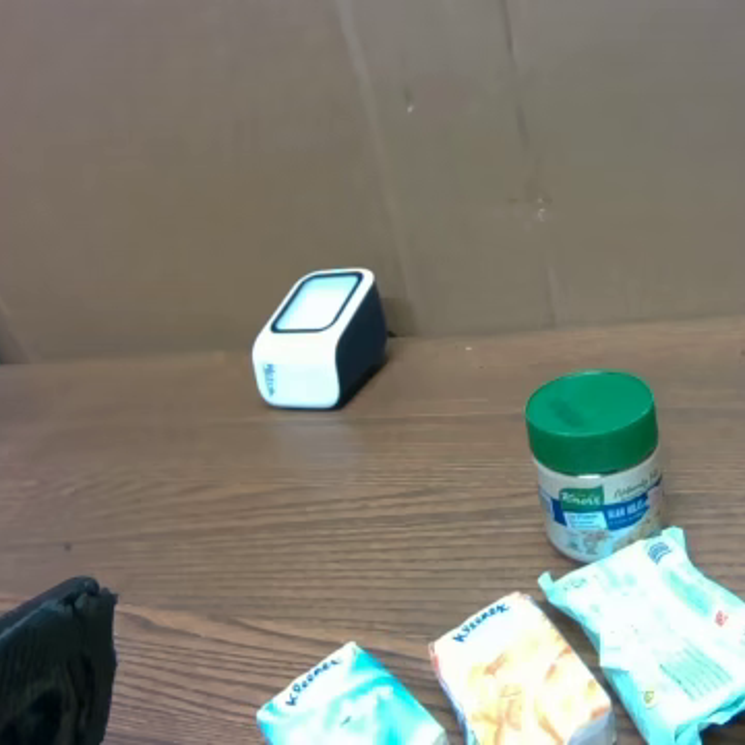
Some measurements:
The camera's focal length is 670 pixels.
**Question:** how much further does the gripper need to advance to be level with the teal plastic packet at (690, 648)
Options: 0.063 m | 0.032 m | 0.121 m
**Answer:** 0.121 m

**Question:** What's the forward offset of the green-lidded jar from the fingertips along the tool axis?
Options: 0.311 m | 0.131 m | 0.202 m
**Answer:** 0.202 m

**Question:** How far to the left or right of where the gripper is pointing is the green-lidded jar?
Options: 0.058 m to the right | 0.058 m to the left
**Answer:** 0.058 m to the right

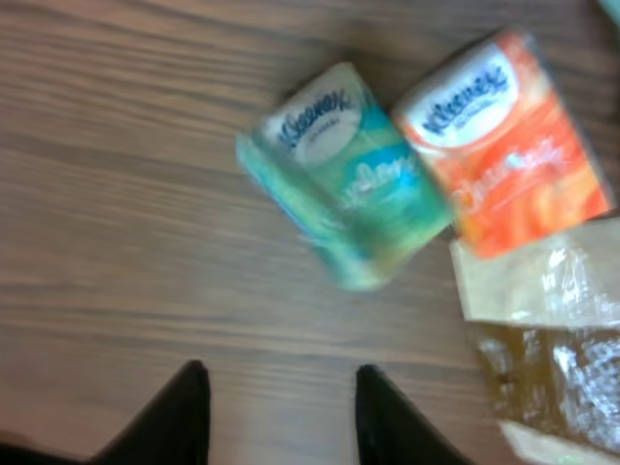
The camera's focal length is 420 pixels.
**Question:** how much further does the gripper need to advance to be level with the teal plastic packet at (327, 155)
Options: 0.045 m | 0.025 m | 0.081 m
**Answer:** 0.081 m

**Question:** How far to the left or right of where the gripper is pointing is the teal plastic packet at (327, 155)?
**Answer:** 0.012 m to the right

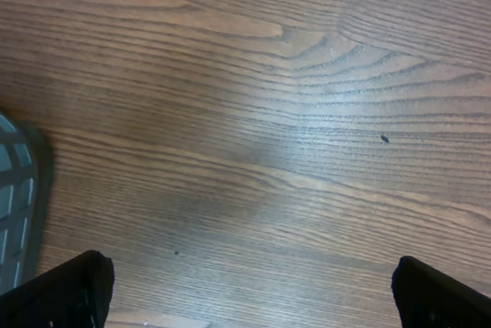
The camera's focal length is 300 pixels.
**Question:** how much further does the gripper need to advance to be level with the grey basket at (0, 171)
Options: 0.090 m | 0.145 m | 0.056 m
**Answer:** 0.090 m

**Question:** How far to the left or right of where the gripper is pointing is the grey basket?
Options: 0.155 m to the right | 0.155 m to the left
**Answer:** 0.155 m to the left

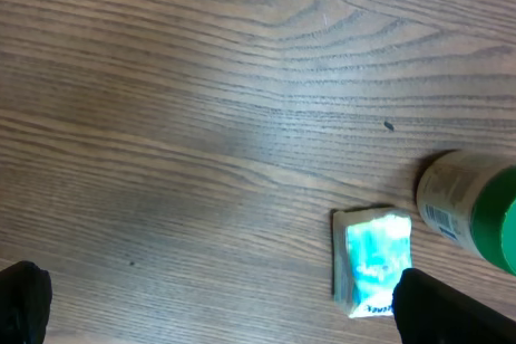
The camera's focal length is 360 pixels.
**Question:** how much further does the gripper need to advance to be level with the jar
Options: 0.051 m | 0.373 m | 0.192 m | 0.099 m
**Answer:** 0.099 m

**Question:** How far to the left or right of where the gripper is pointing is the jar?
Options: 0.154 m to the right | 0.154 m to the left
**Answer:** 0.154 m to the right

